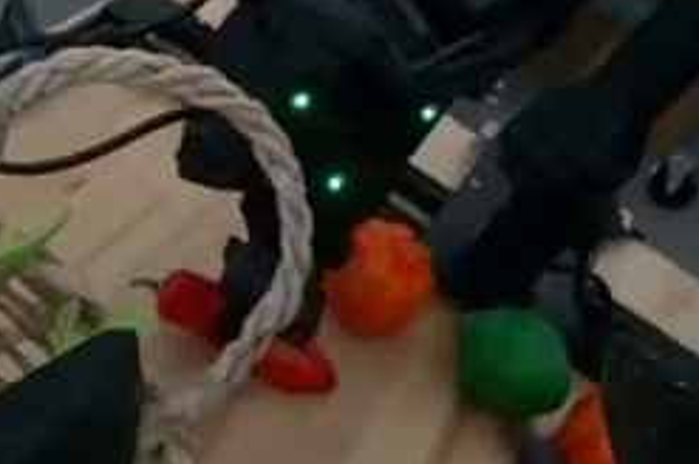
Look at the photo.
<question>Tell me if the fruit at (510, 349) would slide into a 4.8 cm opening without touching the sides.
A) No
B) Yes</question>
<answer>A</answer>
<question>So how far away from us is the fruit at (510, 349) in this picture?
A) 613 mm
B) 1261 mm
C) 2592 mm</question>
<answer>A</answer>
